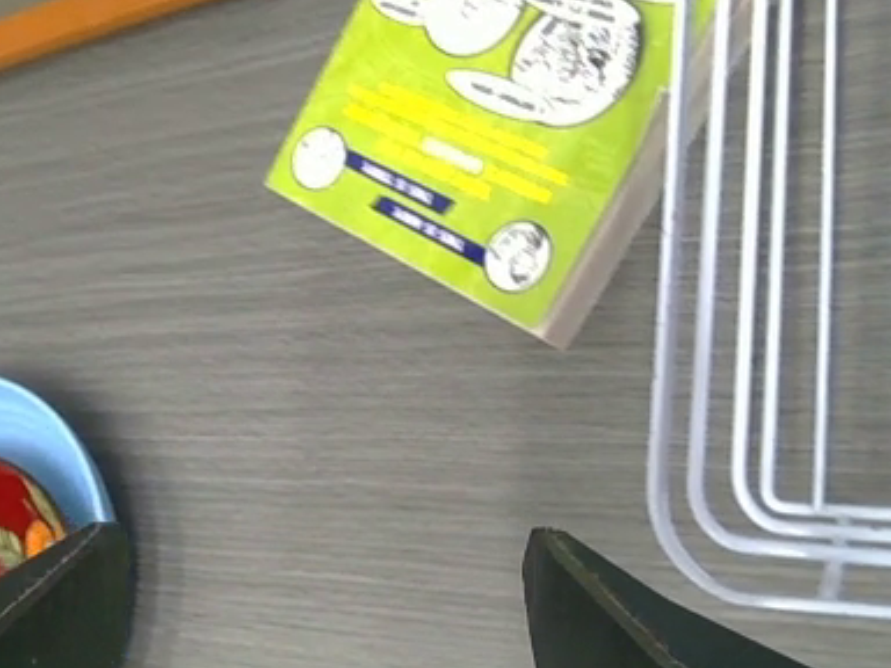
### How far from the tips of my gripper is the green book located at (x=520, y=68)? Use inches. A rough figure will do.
8 inches in a straight line.

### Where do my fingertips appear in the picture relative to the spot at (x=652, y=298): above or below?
In the picture, the fingertips are below the spot at (x=652, y=298).

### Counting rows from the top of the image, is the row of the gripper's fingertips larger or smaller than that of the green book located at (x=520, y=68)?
The row number is larger for the gripper's fingertips.

